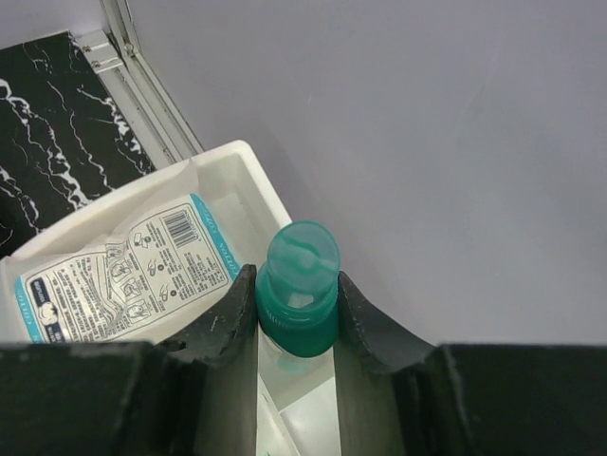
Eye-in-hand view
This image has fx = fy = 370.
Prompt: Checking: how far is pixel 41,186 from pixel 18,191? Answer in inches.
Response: 1.0

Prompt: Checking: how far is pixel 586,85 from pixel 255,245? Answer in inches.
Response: 8.5

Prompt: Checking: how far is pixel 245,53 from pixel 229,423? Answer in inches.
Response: 11.6

